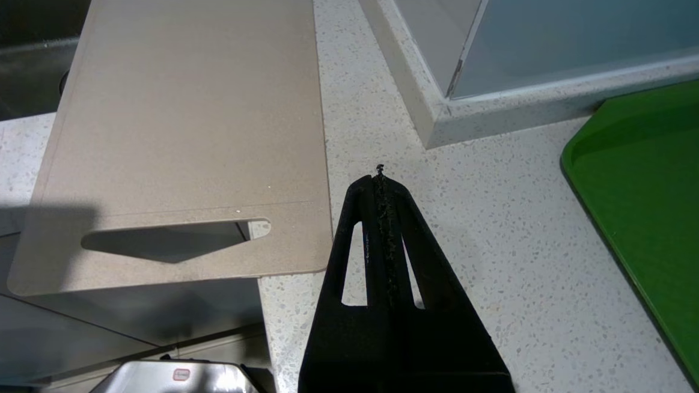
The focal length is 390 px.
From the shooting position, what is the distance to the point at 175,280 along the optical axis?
0.294 metres

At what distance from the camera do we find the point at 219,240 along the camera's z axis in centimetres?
32.7

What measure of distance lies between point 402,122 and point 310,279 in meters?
0.178

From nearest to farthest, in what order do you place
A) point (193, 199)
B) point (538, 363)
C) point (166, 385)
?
point (538, 363) → point (193, 199) → point (166, 385)

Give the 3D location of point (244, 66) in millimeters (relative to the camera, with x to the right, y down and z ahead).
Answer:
(-112, -138, 410)

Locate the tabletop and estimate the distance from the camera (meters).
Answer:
(494,255), 0.320 meters

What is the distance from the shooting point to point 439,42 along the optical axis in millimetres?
317

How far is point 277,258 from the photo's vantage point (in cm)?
31.2

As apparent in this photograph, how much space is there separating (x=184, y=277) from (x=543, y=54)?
33.3 centimetres

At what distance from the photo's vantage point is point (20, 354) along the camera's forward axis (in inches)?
27.78

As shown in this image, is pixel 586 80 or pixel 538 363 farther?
pixel 586 80

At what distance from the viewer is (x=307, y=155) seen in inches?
14.24

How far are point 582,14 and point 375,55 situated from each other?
19.8cm

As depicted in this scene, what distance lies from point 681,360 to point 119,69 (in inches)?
22.03

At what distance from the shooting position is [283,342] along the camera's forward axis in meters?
0.284

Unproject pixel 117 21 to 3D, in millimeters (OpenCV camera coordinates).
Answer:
(-266, -200, 436)

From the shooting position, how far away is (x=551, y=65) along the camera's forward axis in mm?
327
